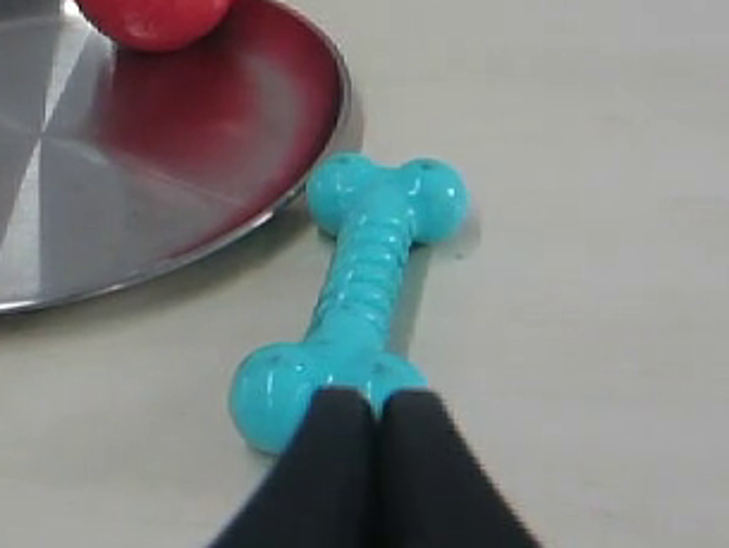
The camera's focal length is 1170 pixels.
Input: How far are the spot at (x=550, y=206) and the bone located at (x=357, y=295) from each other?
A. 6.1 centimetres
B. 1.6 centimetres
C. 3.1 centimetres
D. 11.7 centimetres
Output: D
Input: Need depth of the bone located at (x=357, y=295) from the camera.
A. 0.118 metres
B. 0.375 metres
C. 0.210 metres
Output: B
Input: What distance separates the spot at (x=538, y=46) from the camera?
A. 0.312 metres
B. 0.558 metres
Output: B
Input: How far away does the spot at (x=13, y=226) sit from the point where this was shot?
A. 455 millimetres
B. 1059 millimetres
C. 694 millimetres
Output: A
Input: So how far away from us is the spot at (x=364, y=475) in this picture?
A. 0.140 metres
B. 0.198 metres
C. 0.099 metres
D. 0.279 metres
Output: C
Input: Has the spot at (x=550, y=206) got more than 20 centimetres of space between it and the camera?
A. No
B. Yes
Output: B
